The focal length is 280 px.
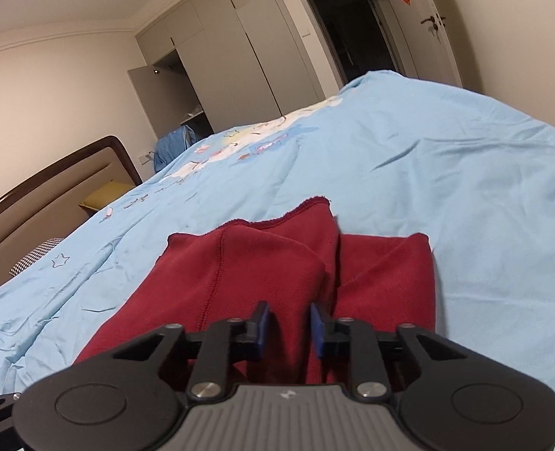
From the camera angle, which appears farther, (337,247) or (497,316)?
(337,247)

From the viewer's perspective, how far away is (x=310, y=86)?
2.61 meters

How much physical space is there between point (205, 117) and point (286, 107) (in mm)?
1030

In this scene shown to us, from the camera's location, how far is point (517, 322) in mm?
102

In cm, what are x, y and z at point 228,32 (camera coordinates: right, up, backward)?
(-53.7, 205.7, -245.8)

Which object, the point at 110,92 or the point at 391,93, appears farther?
the point at 110,92

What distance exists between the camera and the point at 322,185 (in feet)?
1.23

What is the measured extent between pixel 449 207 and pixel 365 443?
0.22 metres

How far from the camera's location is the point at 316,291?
15.0cm

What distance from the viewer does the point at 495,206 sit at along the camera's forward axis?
0.571 feet

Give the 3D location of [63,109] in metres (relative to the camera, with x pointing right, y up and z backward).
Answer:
(-1.976, 1.092, -1.865)

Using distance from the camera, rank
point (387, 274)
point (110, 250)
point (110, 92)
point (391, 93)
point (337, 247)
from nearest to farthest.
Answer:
point (387, 274) → point (337, 247) → point (110, 250) → point (391, 93) → point (110, 92)

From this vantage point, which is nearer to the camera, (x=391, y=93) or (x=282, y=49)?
(x=391, y=93)

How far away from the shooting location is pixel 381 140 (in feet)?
1.39

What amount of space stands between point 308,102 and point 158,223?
251.3 cm

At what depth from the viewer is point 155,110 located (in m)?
2.90

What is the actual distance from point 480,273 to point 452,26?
2748mm

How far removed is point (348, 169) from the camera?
38.5cm

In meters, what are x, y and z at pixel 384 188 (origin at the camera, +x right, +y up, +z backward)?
(0.119, 0.042, -0.298)

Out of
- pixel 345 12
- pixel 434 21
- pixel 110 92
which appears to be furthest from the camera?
pixel 345 12

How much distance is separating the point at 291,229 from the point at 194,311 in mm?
129

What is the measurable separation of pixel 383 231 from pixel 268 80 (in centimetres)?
287.4

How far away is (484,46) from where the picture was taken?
1359 millimetres
